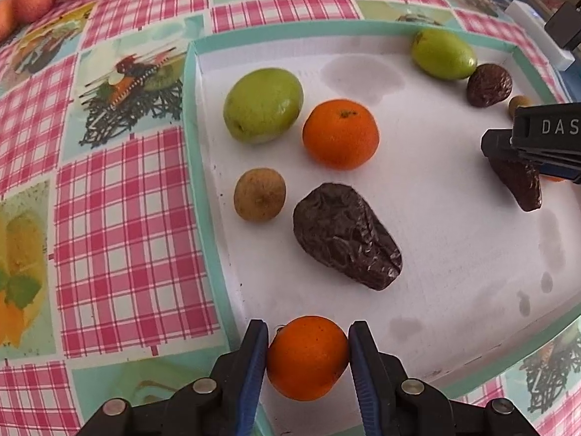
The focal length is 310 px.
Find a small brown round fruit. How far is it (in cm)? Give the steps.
Pixel: (260, 195)
Edge pixels: (259, 168), (259, 223)
Span in pixels = 223 - 168 = 55 px
True span ≈ 2.6 cm
Distance = focal length × true span / span in pixels = 310 × 2.6 / 55 = 14.7 cm
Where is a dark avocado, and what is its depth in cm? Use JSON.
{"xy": [345, 242], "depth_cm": 12.6}
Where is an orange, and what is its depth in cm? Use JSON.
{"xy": [308, 364], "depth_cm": 10.4}
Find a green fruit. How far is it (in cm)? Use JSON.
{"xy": [263, 105], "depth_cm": 13.5}
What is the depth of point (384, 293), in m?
0.15
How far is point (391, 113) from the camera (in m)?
0.18
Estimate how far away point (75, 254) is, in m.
0.14
